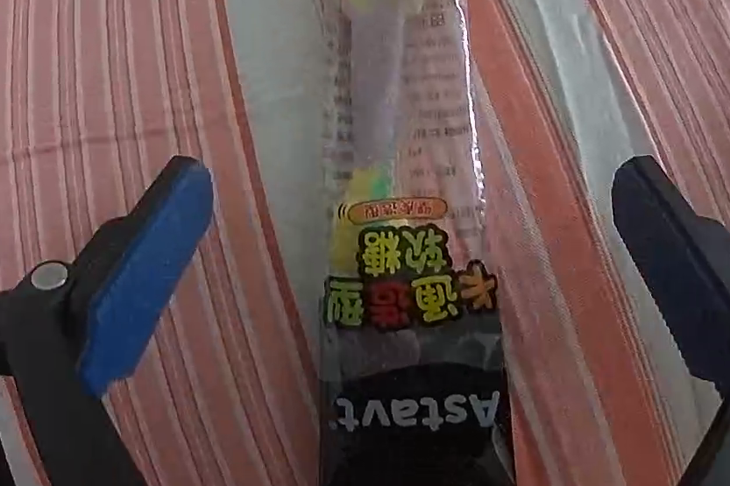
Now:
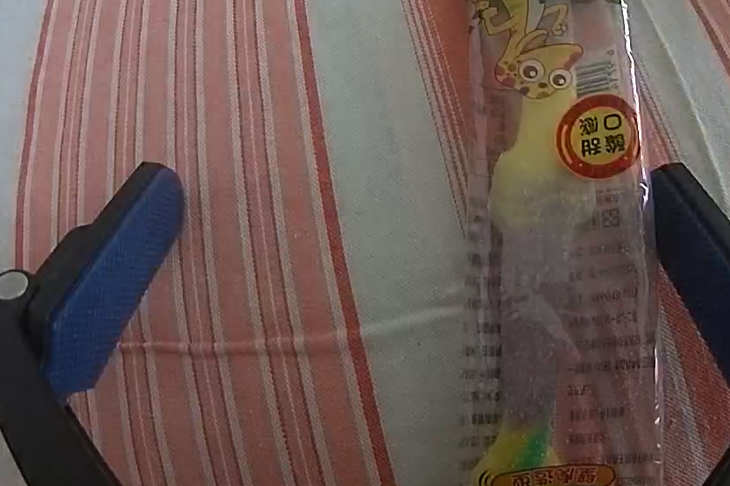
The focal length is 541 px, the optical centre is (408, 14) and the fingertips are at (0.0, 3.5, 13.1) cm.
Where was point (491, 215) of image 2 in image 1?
[342, 12]
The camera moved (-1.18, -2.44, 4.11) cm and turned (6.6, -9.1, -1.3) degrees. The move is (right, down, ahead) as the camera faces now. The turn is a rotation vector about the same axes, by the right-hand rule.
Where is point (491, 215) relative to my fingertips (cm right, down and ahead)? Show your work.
Same point in image 1: (342, 12)
Lens distortion: too large to triangulate
Estimated depth: about 10.4 cm
Right of the camera: about 1.7 cm
Down from the camera: about 4.1 cm
Offset = (right, down, depth) - fingertips = (1.7, 4.1, 10.4) - (0.0, 3.5, 13.1) = (1.7, 0.6, -2.7) cm
Would closing now pinch that exact spot? maybe
